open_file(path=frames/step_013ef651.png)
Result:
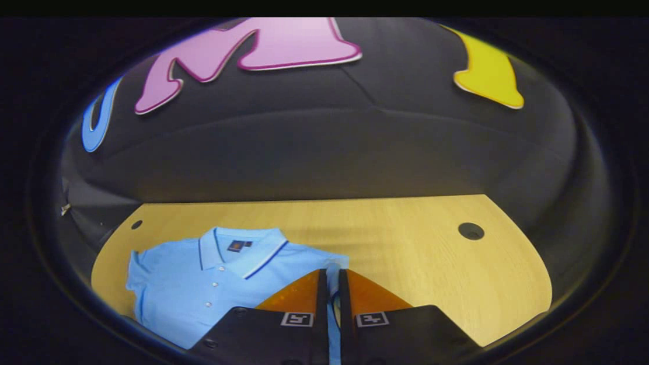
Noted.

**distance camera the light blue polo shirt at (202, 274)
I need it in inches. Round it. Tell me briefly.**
Depth: 9 inches.

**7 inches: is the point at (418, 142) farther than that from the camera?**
yes

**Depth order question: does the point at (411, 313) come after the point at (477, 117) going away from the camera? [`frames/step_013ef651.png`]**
no

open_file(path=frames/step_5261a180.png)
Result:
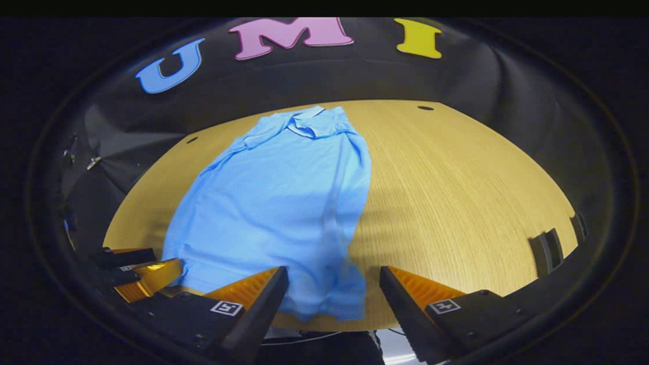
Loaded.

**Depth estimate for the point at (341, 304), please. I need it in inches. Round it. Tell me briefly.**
About 5 inches from the camera.

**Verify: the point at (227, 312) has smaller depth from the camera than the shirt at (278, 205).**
yes

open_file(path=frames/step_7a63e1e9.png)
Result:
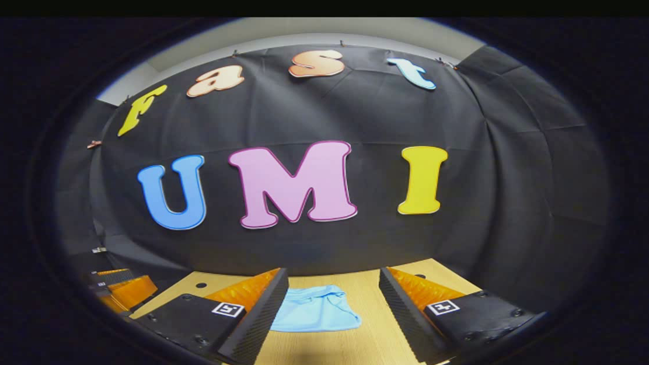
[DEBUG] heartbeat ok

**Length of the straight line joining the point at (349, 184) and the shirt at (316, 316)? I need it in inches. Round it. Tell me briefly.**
I get 19 inches.

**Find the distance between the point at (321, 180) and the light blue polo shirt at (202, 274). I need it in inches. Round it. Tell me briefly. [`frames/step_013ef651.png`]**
That's roughly 12 inches.

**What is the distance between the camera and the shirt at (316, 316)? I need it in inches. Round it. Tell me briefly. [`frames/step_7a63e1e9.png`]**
It's roughly 17 inches from the lens.

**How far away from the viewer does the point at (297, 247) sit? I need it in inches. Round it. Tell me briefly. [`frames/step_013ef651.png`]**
It's roughly 11 inches from the lens.

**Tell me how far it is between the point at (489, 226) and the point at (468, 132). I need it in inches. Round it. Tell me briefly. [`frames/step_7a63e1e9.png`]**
They're about 22 inches apart.

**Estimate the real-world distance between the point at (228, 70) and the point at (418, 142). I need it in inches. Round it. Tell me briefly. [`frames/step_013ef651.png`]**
They're about 14 inches apart.

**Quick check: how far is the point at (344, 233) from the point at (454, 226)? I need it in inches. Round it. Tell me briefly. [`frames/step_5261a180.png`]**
Around 5 inches, point to point.

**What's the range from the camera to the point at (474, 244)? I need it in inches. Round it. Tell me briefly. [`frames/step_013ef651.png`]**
About 10 inches from the camera.

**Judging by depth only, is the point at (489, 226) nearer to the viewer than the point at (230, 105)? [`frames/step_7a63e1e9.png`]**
no

